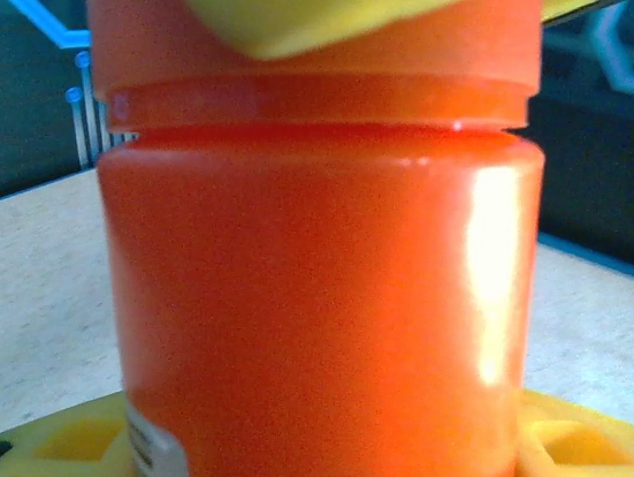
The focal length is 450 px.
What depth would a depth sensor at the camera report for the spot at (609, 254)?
59.4 cm
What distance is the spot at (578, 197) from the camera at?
58.6 cm
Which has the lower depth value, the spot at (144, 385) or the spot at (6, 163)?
the spot at (144, 385)
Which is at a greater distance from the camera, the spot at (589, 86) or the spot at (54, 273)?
the spot at (589, 86)
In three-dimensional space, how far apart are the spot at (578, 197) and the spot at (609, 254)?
8.9 cm
